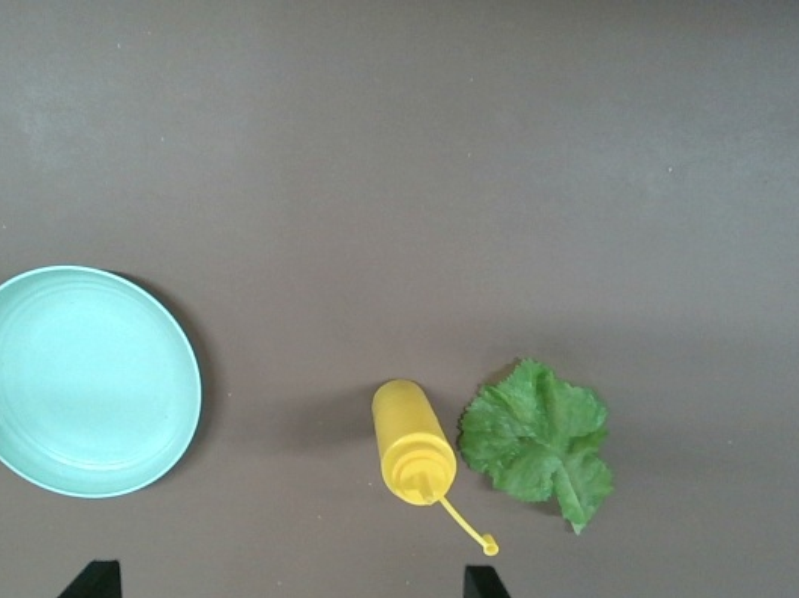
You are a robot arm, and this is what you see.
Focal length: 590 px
If a crop mistakenly cut the lettuce leaf out of the photo, which half was removed, right or left? -> Right
Cutting the print down the middle and keeping only the left piece, would you still have most of the lettuce leaf? -> No
If the mint-green plate @ column 82, row 381 were slid sideways to the nearer side edge of the photo, which edge would it reach, left or right? -> Left
